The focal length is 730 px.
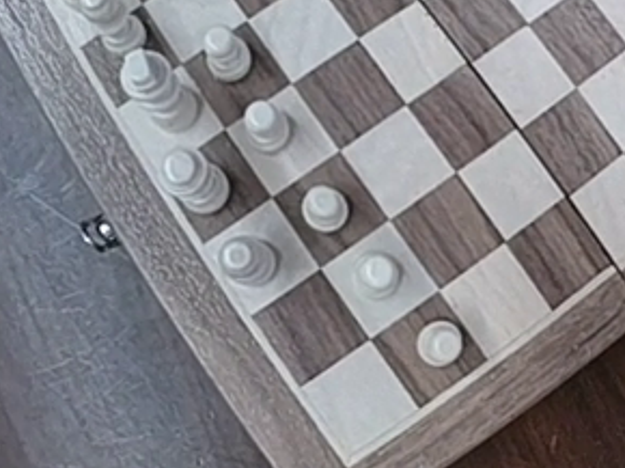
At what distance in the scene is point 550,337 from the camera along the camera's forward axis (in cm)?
25.2

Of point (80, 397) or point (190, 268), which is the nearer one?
point (190, 268)

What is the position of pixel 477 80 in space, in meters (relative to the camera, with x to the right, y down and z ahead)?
(0.061, -0.056, 0.261)

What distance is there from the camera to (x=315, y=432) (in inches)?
9.96

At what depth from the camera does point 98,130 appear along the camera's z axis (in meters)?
0.27

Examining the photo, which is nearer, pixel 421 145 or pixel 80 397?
pixel 421 145

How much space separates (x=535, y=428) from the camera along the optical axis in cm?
27.5

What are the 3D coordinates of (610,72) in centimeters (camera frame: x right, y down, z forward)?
(11.4, -6.0, 26.0)

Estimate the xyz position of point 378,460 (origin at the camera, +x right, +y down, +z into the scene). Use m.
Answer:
(0.023, 0.080, 0.251)

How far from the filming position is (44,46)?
0.27m

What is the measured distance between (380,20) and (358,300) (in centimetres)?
10.3

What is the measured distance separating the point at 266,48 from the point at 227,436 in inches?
5.87

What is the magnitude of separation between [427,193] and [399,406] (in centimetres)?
7.6

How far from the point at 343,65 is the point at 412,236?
0.220ft

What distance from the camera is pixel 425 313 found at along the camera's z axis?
0.836ft

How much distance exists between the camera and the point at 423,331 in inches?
9.92

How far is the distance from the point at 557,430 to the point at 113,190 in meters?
0.20

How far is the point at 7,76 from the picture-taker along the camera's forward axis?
29.3cm

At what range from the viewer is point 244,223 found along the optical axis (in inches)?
10.25

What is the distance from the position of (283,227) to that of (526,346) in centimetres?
9.7
